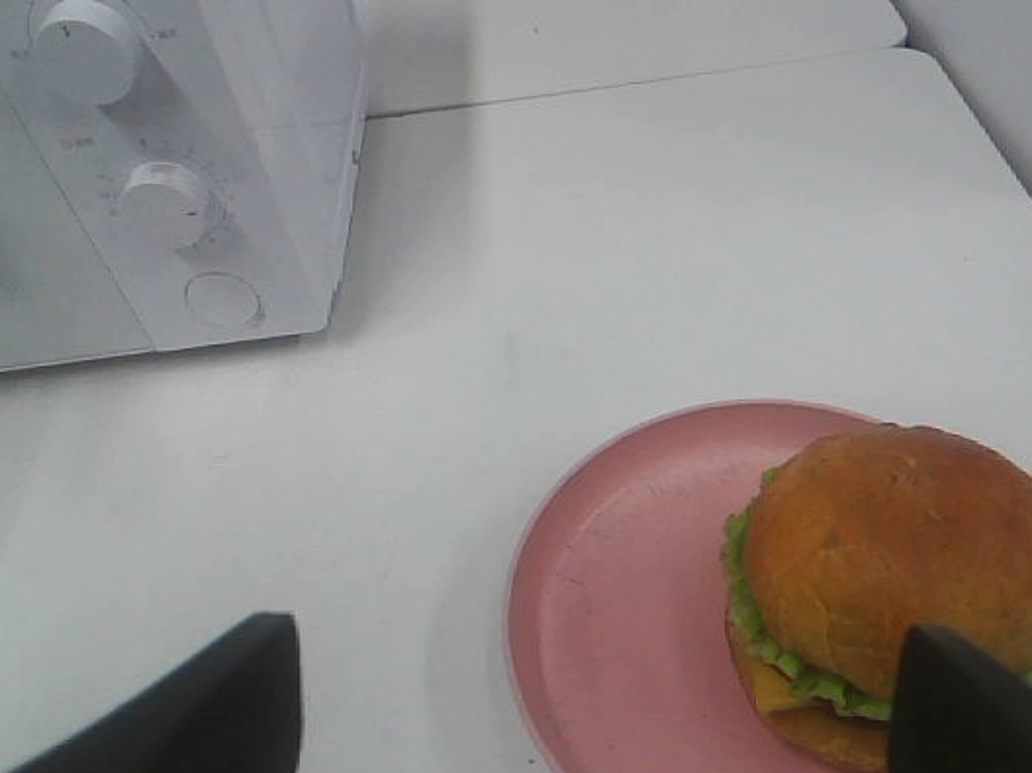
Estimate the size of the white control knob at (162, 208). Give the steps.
True size ≈ 3.9 cm
Endpoints: (137, 234), (196, 175)
Size in the image = √((196 − 137)² + (234 − 175)²) = 83 px
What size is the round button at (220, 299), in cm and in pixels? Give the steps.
True size ≈ 3.6 cm
Endpoints: (187, 299), (259, 299)
Size in the image = 259 − 187 = 72 px
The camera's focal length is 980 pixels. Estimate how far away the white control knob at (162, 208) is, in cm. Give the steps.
Depth = focal length × true size / size in the image = 980 × 3.9 / 83 = 46.0 cm
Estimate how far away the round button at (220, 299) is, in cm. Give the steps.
Depth = focal length × true size / size in the image = 980 × 3.6 / 72 = 49.0 cm
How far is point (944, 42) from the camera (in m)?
0.675
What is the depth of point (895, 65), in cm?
66.7
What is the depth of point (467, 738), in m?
0.375
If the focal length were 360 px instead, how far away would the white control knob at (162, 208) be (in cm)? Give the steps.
Depth = focal length × true size / size in the image = 360 × 3.9 / 83 = 16.9 cm
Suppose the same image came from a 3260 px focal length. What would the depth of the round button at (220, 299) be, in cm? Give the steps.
Depth = focal length × true size / size in the image = 3260 × 3.6 / 72 = 163.0 cm
